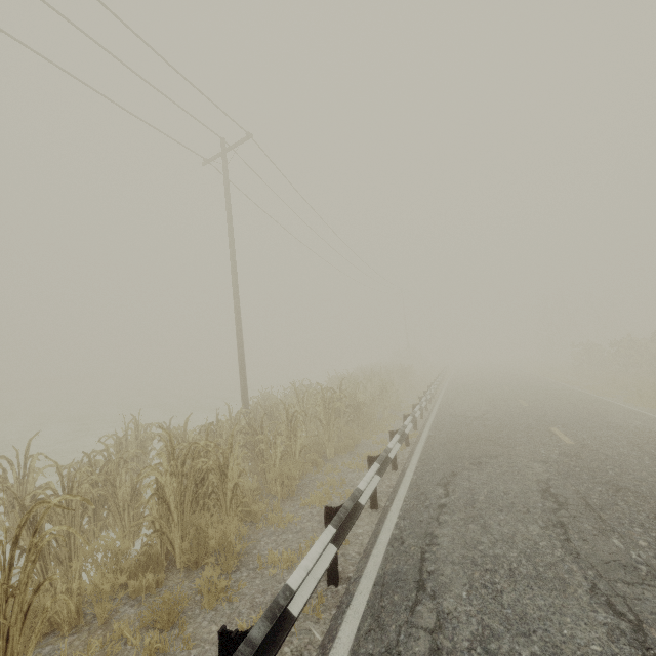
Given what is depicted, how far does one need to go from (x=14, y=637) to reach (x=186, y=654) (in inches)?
56.4

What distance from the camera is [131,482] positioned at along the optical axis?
19.1 ft

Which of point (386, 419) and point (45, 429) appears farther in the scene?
point (45, 429)

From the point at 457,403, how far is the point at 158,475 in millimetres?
14122

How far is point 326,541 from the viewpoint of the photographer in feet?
10.6

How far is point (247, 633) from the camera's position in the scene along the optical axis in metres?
2.18

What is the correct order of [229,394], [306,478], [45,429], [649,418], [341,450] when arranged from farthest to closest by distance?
[229,394] → [45,429] → [649,418] → [341,450] → [306,478]

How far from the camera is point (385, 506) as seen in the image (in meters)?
5.82

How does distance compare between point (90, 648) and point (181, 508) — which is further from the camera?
point (181, 508)

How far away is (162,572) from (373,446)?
6.77 meters

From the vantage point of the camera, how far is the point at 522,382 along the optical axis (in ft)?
73.3

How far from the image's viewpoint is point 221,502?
4867 millimetres

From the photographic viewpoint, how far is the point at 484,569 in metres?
3.82

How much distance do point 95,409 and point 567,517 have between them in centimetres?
3244

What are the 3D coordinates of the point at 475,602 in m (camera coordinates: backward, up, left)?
(-3.34, -2.79, -1.50)

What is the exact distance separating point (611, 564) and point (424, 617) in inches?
91.7

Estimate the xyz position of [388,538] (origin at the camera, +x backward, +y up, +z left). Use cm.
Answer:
(-467, -300, -87)

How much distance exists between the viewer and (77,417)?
76.4 ft

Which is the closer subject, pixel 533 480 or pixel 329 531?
pixel 329 531

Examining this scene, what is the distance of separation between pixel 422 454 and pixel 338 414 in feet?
11.1

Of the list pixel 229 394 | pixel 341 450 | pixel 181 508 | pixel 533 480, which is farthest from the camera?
pixel 229 394
